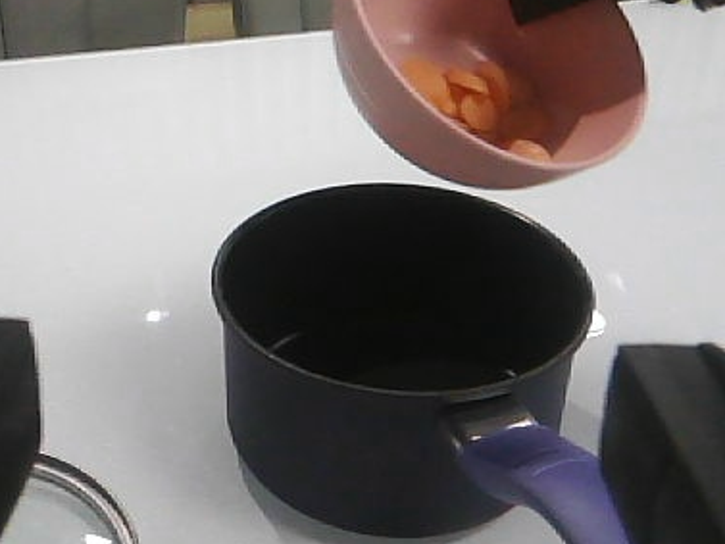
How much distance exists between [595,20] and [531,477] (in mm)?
186

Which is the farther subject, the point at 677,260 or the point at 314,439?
the point at 677,260

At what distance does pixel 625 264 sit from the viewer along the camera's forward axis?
0.60 metres

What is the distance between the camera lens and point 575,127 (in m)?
0.38

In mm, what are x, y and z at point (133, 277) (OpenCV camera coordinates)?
(-137, 3, 565)

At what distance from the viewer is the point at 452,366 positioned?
498mm

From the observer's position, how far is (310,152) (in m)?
0.72

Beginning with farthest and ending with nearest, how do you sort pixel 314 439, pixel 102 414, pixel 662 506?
pixel 102 414 → pixel 314 439 → pixel 662 506

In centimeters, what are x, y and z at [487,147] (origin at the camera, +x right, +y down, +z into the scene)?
(4.2, -4.2, 31.8)

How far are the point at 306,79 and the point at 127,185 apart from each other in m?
0.24

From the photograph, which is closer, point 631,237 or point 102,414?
point 102,414

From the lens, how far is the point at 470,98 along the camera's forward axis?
38.7 cm

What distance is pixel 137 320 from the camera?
53.0 cm

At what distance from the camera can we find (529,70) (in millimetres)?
407

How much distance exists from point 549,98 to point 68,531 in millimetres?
274

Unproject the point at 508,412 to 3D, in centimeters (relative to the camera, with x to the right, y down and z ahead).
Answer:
(5.4, 5.1, 35.9)

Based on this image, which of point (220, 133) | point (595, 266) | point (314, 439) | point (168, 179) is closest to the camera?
point (314, 439)

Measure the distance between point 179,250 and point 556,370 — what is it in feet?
0.96

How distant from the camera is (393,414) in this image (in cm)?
36.2

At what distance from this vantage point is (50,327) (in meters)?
0.52

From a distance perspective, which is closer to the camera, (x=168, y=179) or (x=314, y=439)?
(x=314, y=439)

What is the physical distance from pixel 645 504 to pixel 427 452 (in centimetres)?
27.8

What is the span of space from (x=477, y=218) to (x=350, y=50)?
165mm
